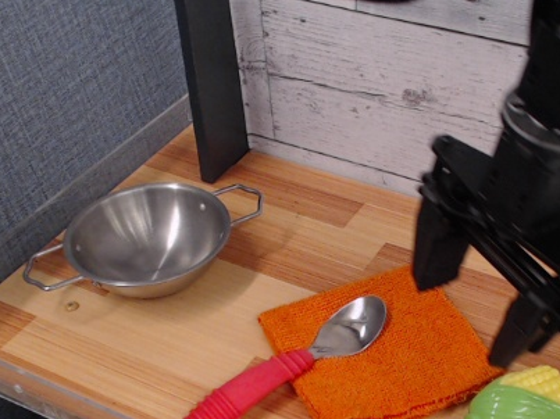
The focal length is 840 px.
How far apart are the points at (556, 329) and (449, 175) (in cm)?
8.2
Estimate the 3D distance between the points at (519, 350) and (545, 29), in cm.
13.0
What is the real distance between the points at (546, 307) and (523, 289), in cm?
1.3
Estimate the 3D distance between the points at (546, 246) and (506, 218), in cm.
1.9
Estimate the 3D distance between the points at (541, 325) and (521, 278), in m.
0.023
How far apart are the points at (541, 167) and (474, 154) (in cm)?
5.8
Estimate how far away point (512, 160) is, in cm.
32.2
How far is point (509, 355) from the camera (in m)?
0.360
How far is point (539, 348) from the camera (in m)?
0.377
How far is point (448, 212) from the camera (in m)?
0.366
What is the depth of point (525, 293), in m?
0.338
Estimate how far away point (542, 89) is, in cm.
29.8
